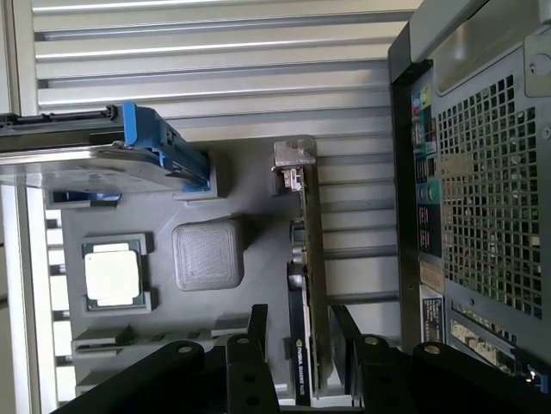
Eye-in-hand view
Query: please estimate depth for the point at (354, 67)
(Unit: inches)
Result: 11.2in.
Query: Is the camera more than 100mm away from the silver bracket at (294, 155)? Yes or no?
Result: Yes.
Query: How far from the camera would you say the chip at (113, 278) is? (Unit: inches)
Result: 10.6in.
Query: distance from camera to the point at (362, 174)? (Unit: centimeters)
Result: 28.7cm.
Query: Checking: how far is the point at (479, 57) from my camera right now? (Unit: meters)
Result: 0.179m.
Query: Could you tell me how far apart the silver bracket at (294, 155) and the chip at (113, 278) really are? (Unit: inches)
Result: 7.5in.
